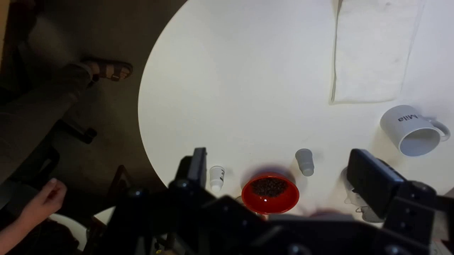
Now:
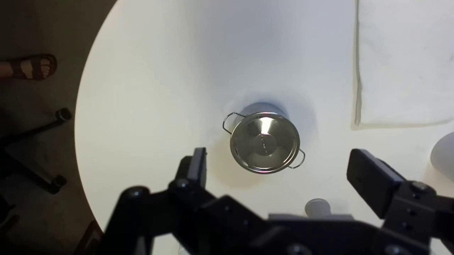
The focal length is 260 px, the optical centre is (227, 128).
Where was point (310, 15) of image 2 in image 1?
[304, 31]
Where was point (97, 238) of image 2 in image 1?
[125, 180]
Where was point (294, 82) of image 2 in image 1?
[292, 73]
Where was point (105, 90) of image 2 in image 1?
[161, 76]
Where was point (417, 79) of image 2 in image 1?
[372, 73]
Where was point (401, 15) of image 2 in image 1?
[363, 33]
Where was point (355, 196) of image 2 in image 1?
[329, 147]
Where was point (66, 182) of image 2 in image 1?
[97, 134]
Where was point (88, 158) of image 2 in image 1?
[147, 121]
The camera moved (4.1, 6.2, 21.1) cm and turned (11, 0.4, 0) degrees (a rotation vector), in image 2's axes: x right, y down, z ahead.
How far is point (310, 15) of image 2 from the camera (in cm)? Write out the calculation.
Match in image 1: (304, 31)
Lens distortion: small
Corrected for the turn = (304, 31) rotated by (-11, -0.4, 0) degrees = (298, 85)
Shift in y = 85 − 15 = 70 px
Pixels from centre = 85 − 128 = -43 px
Depth = (focal length × move down − pixels from centre × move ahead) / shift = (260 × 6.2 − (-43) × 21.1) / 70 = (1612 − (-907.3)) / 70 = 2519.3 / 70 = 36.0 cm
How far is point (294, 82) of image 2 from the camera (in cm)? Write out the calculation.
Match in image 1: (292, 73)
Lens distortion: small
Corrected for the turn = (292, 73) rotated by (-11, -0.4, 0) degrees = (289, 124)
Shift in y = 124 − 82 = 42 px
Pixels from centre = 124 − 128 = -4 px
Depth = (focal length × move down − pixels from centre × move ahead) / shift = (260 × 6.2 − (-4) × 21.1) / 42 = (1612 − (-84.4)) / 42 = 1696.4 / 42 = 40.4 cm
